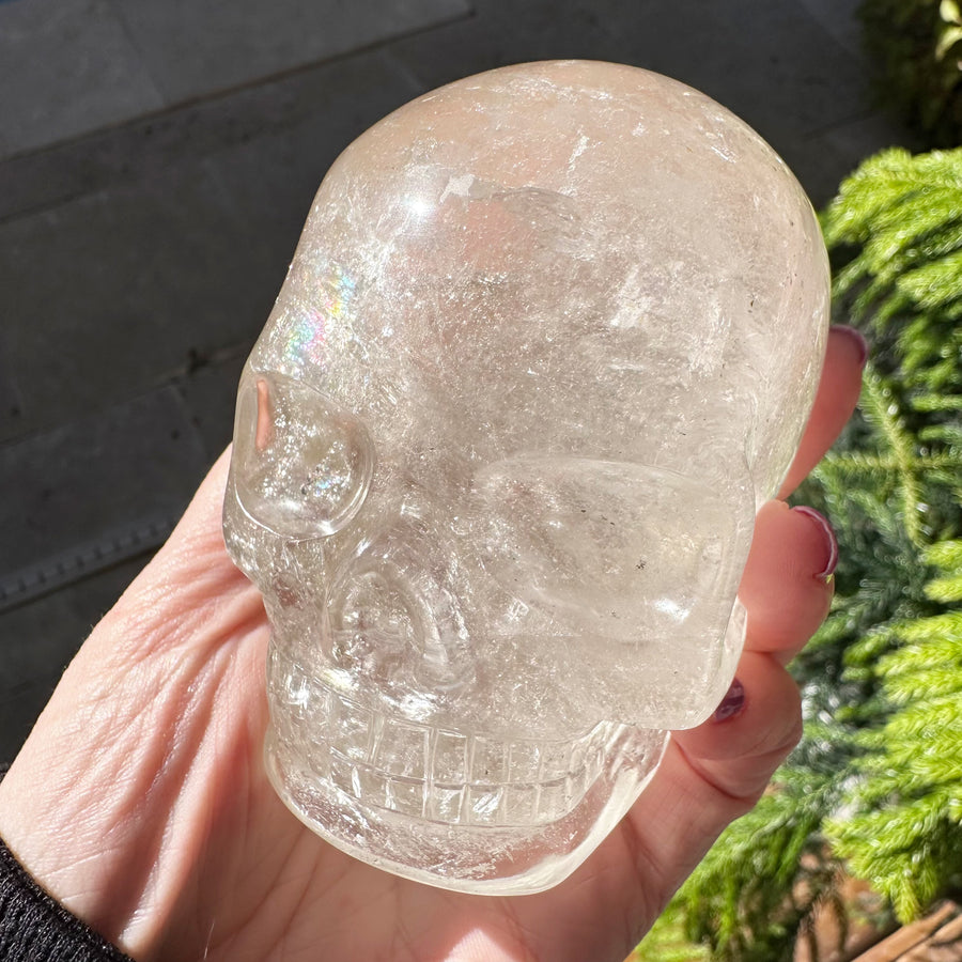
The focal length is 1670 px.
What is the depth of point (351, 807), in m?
0.22
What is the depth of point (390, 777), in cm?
21.9
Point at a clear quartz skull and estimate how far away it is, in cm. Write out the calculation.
Position in the image: (520, 459)
Edge pixels: (410, 875), (622, 67)
Size in pixels = sqrt((622 - 410)^2 + (875 - 67)^2) = 835 px
True size: about 10.5 cm
Distance from the camera = focal length * true size / size in pixels = 1670 * 10.5 / 835 = 21.0 cm
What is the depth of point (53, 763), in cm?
24.1
